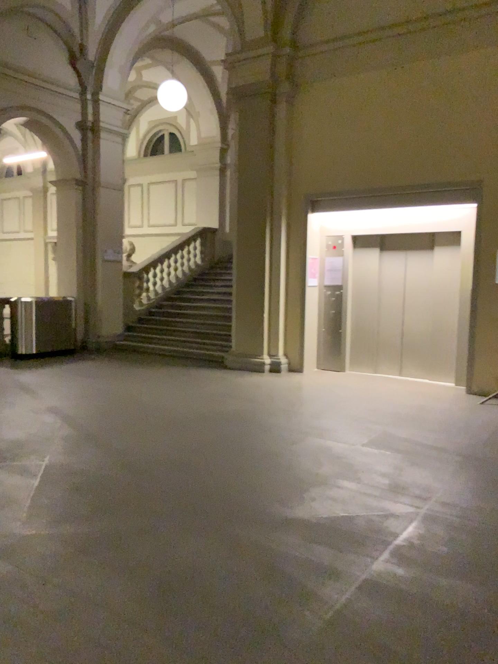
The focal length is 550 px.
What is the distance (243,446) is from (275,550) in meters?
1.76

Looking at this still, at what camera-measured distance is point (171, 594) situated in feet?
7.91

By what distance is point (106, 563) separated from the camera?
266 cm

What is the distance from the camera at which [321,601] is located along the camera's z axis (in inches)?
94.1

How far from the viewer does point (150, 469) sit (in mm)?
3957

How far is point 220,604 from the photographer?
2346 mm

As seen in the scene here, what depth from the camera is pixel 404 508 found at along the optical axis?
11.1ft

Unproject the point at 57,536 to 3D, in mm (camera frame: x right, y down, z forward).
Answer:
(-1008, 1121, 2924)

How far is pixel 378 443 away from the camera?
470cm

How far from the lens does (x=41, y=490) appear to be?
3.55 m

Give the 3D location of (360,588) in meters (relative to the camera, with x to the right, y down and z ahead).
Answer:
(0.51, 1.19, 2.50)

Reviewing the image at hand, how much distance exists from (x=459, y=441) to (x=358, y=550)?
227cm

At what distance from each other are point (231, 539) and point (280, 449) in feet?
5.38

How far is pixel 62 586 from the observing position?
2.46m

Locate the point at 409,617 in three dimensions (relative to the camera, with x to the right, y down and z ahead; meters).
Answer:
(0.67, 1.21, 2.30)
